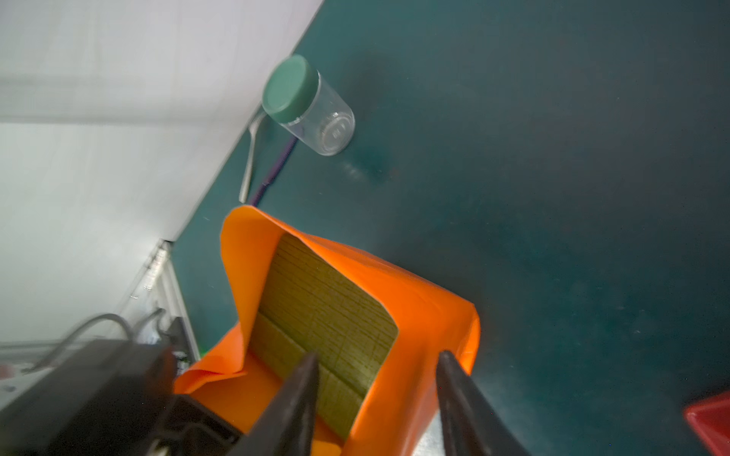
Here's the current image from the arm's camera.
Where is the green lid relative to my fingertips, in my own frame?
Left by 4.0 inches, then up by 3.2 inches, then forward by 11.5 inches.
